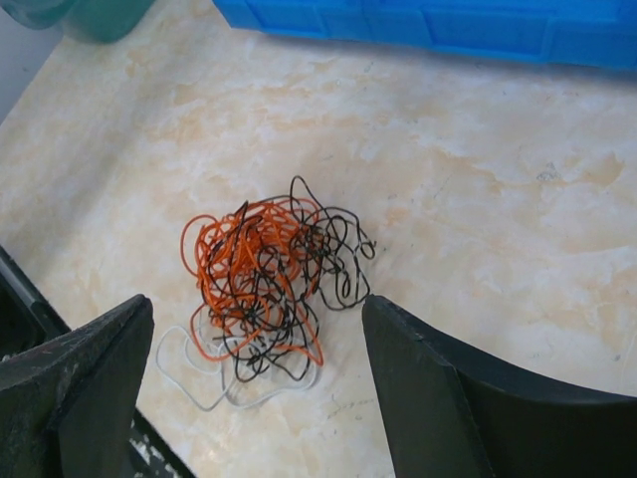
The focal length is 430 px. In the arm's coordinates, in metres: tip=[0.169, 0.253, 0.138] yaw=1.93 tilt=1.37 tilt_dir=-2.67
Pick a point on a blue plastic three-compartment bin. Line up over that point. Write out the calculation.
Blue plastic three-compartment bin: pixel (617, 34)
Spot straight below the gripper: (365, 366)
Error right in the image ≈ 0.155 m
Error up in the image ≈ 0.133 m
Image right, in the arm's axes = (cos(yaw), sin(yaw)) = (cos(1.93), sin(1.93)) = (-0.352, 0.936)
Image up, in the arm's axes = (-sin(yaw), cos(yaw)) = (-0.936, -0.352)
Move = error right × image right + error up × image up = 0.155 × (-0.352, 0.936) + 0.133 × (-0.936, -0.352) = (-0.179, 0.098) m
Goal = tip + move = (0.169, 0.253) + (-0.179, 0.098) = (-0.010, 0.351) m
Length of the move = √((-0.179)² + 0.098²) = 0.204 m
Lined up already (within 0.02 m)? 0.204 ≥ 0.02, so no
